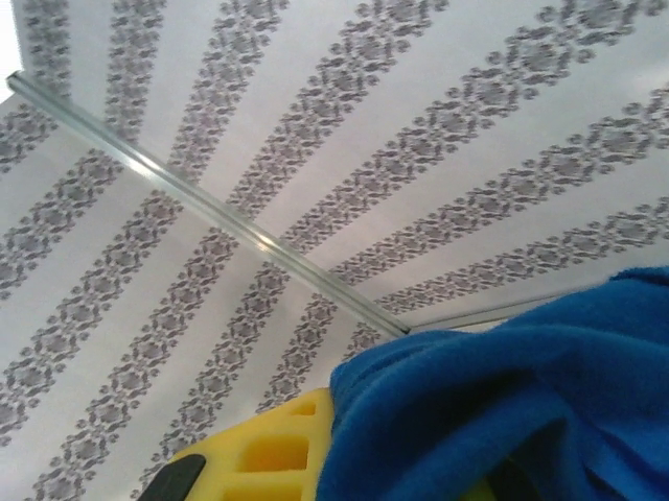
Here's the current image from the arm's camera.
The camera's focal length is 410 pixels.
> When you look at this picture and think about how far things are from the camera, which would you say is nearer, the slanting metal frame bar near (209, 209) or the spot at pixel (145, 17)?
The spot at pixel (145, 17) sits closer.
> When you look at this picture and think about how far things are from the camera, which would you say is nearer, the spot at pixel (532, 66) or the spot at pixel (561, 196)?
The spot at pixel (532, 66) sits closer.
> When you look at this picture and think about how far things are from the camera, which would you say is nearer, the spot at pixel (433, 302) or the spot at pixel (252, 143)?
The spot at pixel (252, 143) sits closer.
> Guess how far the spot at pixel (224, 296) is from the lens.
Somewhere near 0.842 m.
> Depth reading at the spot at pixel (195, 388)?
The depth is 0.768 m.
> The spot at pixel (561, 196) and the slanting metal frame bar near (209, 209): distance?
It's about 0.645 m.
